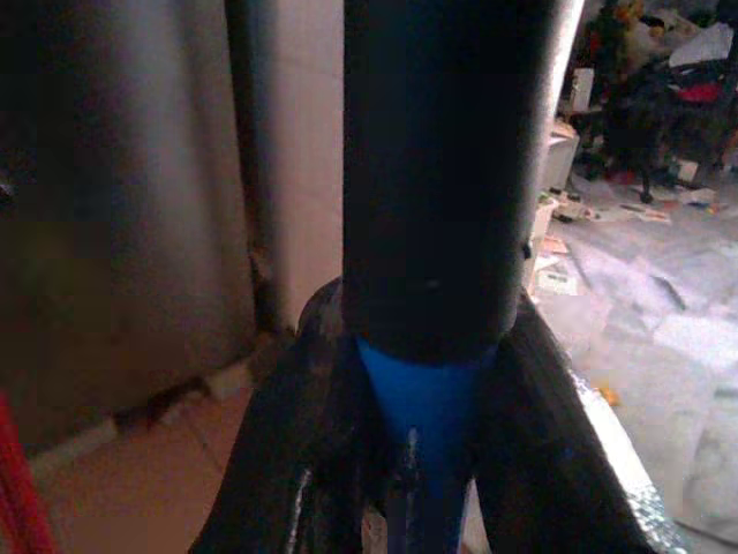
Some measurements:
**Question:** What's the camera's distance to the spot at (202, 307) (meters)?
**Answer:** 0.96 meters

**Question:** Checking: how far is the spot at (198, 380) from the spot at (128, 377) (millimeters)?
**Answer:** 161 millimeters

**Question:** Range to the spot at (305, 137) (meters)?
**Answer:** 0.85 meters

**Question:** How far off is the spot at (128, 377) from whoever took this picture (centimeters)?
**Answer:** 91 centimeters

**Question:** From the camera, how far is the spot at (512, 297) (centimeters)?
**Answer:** 6 centimeters

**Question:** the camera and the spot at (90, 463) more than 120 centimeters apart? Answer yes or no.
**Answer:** no

